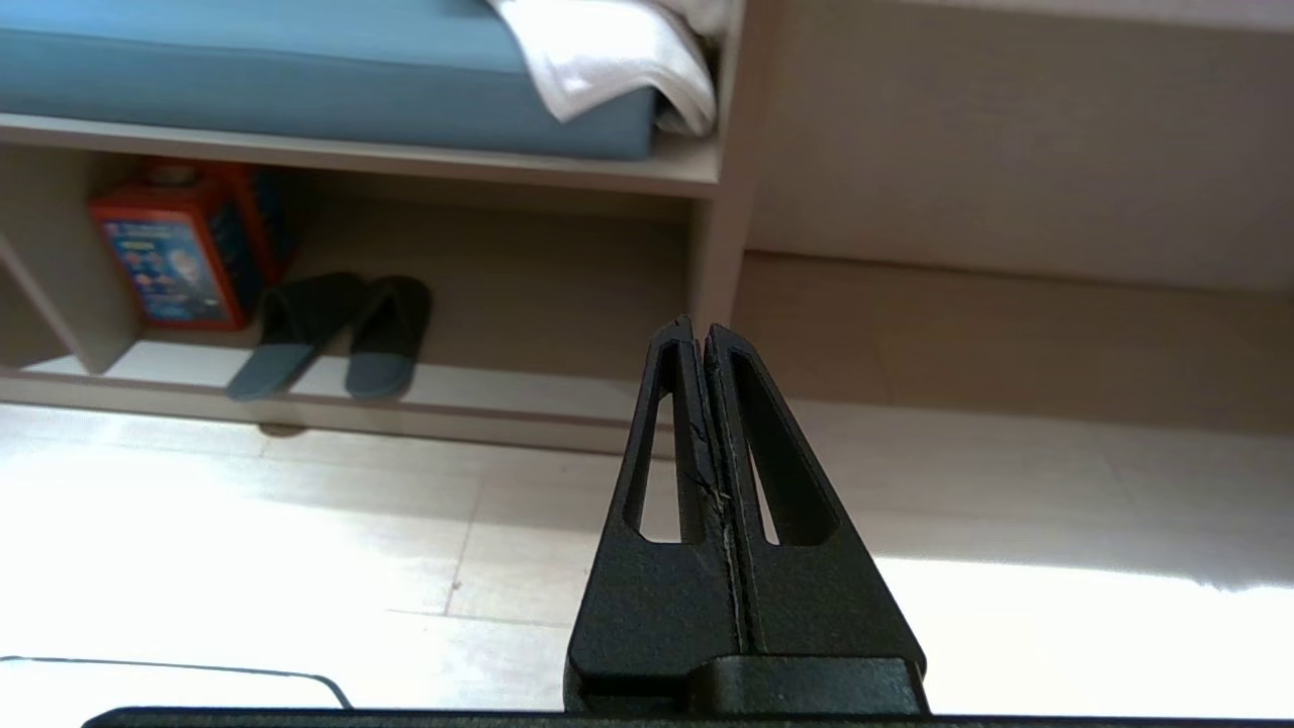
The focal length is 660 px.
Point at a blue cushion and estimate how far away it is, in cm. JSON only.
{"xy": [397, 72], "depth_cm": 60.4}
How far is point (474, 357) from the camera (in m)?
0.93
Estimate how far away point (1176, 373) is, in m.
1.09
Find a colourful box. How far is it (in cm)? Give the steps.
Location: (173, 225)
Edge pixels: (152, 185), (221, 328)
Span in pixels = √((221 − 152)² + (328 − 185)²) = 159 px
Physical span ≈ 20.4 cm
Distance from the camera = focal length × physical span ÷ span in pixels = 660 × 20.4 ÷ 159 = 84.7 cm
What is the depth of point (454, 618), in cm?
73.4
